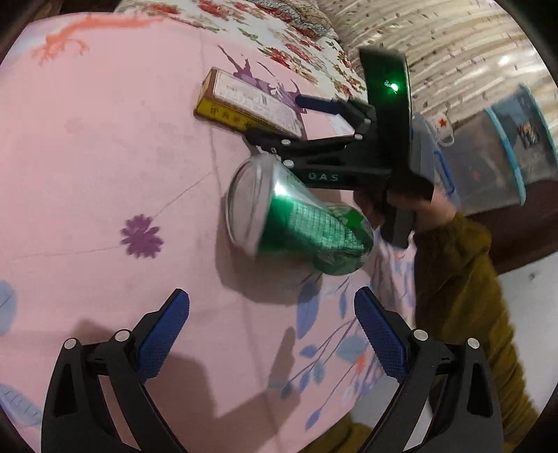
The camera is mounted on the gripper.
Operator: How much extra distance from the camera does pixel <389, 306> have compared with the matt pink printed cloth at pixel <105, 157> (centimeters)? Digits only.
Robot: 19.6
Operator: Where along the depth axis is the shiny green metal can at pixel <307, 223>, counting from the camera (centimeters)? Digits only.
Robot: 11.7
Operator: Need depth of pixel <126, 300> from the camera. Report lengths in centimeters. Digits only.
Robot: 9.3
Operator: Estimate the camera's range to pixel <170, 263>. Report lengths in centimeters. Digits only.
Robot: 11.7
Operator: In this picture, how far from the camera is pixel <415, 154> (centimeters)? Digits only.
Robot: 12.4
